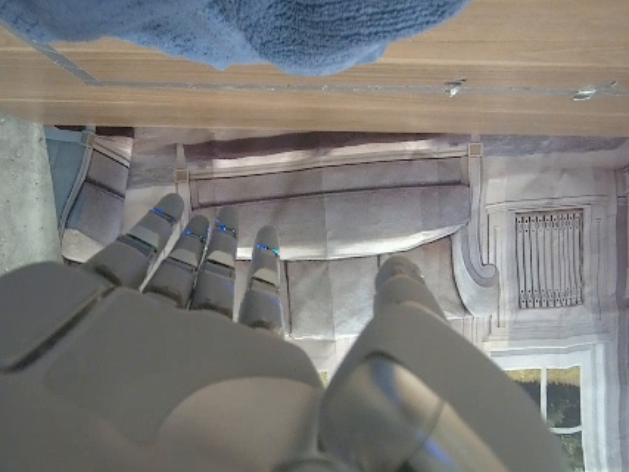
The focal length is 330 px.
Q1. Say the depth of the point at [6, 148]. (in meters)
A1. Roughly 0.470 meters.

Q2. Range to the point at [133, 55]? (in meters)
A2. Roughly 0.283 meters.

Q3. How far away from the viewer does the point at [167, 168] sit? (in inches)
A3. Roughly 23.8 inches.

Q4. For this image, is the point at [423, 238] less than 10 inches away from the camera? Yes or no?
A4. No.

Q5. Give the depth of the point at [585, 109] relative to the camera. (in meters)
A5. Roughly 0.536 meters.

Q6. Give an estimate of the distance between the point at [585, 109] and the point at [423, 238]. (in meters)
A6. Roughly 0.293 meters.

